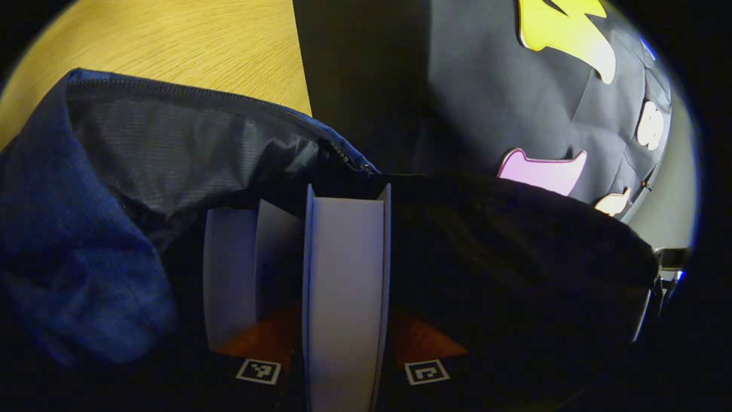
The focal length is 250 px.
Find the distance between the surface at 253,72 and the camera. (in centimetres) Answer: about 17.9 cm
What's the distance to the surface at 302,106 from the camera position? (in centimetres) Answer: about 35.2 cm
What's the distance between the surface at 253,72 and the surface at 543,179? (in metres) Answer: about 0.618 m
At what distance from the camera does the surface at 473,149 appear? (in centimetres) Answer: about 40.5 cm
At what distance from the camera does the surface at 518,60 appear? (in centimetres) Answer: about 25.4 cm
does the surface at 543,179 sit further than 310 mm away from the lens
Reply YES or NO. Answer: YES
